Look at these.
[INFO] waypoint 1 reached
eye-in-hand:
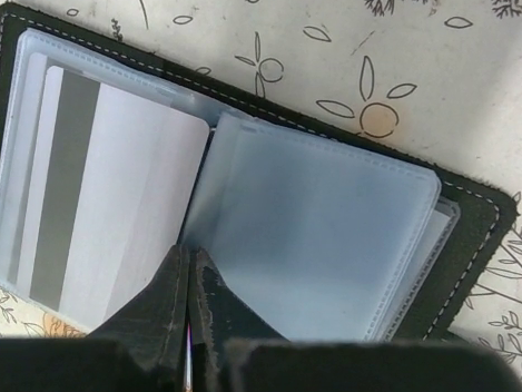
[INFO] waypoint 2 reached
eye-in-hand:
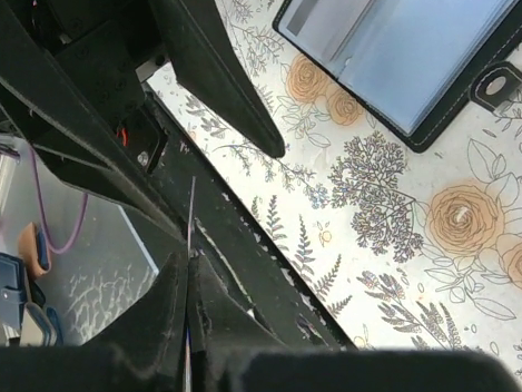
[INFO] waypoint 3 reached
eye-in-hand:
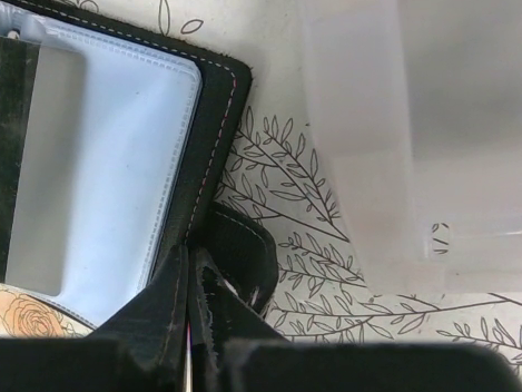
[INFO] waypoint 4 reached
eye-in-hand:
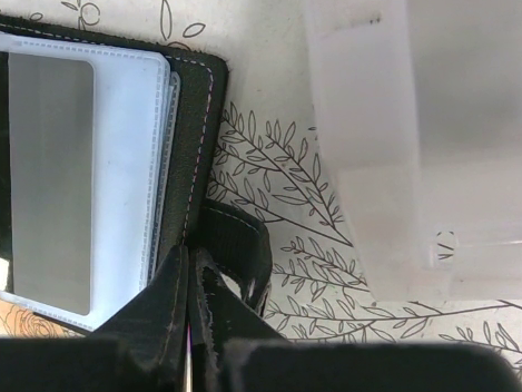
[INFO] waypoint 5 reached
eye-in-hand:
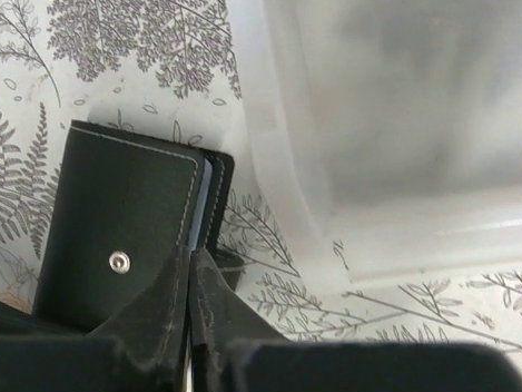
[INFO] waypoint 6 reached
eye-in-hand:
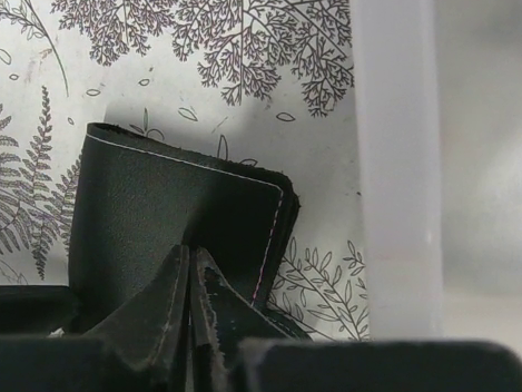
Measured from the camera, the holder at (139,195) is 0.152 meters away.
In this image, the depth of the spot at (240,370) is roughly 0.035 meters.
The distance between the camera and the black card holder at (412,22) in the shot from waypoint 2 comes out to 0.297 meters.
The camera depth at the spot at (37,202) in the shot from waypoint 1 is 0.152 meters.
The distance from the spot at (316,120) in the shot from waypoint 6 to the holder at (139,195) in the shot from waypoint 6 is 0.060 meters.
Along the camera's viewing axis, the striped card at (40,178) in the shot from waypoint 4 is 0.147 meters out.
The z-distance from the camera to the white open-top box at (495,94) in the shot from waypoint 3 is 0.122 meters.
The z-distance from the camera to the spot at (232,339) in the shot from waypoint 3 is 0.079 meters.
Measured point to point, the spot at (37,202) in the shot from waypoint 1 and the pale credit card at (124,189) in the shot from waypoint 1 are 0.034 meters apart.
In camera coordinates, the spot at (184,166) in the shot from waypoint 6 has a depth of 0.146 meters.
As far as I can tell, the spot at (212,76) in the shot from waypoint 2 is 0.201 meters from the camera.
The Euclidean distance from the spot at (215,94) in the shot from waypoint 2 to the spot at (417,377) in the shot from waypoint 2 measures 0.188 meters.
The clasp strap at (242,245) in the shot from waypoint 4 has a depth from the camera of 0.143 meters.
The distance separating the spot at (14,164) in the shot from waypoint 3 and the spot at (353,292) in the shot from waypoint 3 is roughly 0.112 meters.
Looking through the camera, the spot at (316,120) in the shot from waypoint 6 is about 0.149 meters away.
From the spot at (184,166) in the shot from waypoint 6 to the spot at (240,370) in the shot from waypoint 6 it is 0.116 meters.
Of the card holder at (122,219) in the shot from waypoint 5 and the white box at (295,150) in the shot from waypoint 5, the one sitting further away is the card holder.
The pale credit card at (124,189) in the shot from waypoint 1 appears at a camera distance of 0.143 meters.
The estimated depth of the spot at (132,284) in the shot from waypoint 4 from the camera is 0.150 meters.
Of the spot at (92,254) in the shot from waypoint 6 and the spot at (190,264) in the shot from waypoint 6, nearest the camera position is the spot at (190,264) in the shot from waypoint 6.
